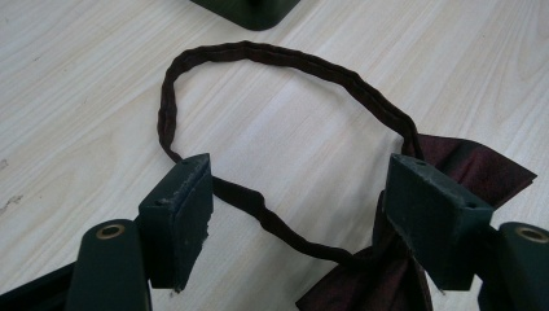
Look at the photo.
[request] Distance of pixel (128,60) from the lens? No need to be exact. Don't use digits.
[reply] nineteen centimetres
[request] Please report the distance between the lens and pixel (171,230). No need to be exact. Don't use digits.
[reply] seven centimetres
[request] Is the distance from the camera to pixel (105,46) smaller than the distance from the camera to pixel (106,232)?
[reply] no
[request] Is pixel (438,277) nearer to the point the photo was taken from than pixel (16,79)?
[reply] yes
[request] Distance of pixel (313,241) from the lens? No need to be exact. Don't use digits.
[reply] fourteen centimetres
